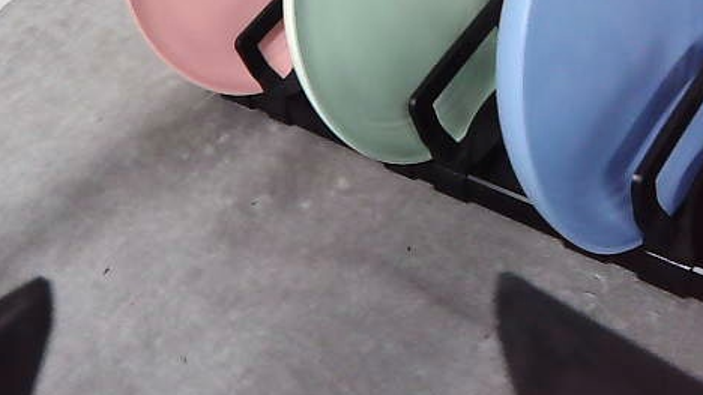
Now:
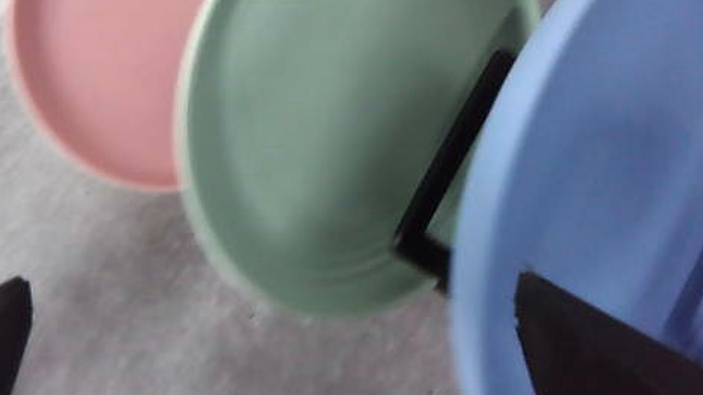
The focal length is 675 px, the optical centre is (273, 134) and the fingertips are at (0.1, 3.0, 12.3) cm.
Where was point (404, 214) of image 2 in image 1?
[422, 82]
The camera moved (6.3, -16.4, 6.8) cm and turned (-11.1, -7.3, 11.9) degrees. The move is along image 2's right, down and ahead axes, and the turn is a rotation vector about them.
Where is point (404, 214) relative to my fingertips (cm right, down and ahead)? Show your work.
In image 1: (422, 82)
Lens distortion: small
Without the rotation = (422, 82) rotated by (11.1, 7.3, -11.9) degrees = (493, -99)
Disparity in y = -99 - 214 = -313 px
Pixels from centre = -99 - 134 = -233 px
Depth = (focal length × move down - pixels from centre × move ahead) / disparity = (675 × (-16.4) - (-233) × 6.8) / (-313) = (-11070 - (-1584.4)) / (-313) = -9485.6 / (-313) = 30.3 cm
Right of the camera = (x - centre x) × depth / focal length = (404 - 273) × 30.3 / 675 = 5.9 cm
Down from the camera = (y - centre y) × depth / focal length = (214 - 134) × 30.3 / 675 = 3.6 cm
From the fingertips = (right, down, depth) - fingertips = (5.9, 3.6, 30.3) - (0.1, 3.0, 12.3) = (5.8, 0.6, 18.0) cm
If I closed now, would that point be between the fingertips? no
